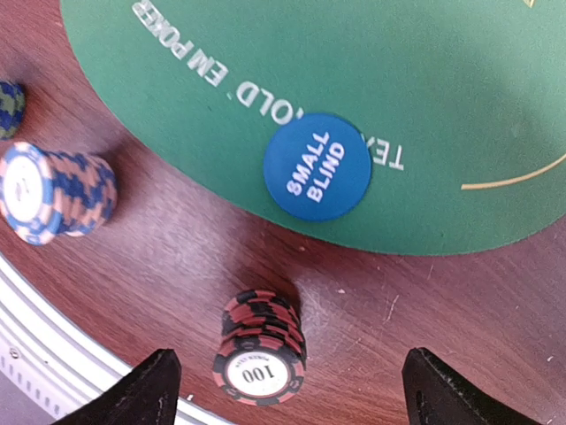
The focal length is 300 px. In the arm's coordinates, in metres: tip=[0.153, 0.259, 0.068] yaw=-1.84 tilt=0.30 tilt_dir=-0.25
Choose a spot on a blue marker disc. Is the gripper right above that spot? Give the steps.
Blue marker disc: at (317, 161)
Going straight down, the gripper lands at: (292, 331)
Error right in the image ≈ 0.013 m
Error up in the image ≈ 0.071 m
Image right, in the arm's axes = (cos(yaw), sin(yaw)) = (cos(-1.84), sin(-1.84)) = (-0.266, -0.964)
Image up, in the arm's axes = (-sin(yaw), cos(yaw)) = (0.964, -0.266)
Move = error right × image right + error up × image up = 0.013 × (-0.266, -0.964) + 0.071 × (0.964, -0.266) = (0.065, -0.031) m
Goal = tip + move = (0.153, 0.259) + (0.065, -0.031) = (0.218, 0.228) m
Length of the move = √(0.065² + (-0.031)²) = 0.072 m
Lined up (within 0.02 m)? 0.072 ≥ 0.02, so no
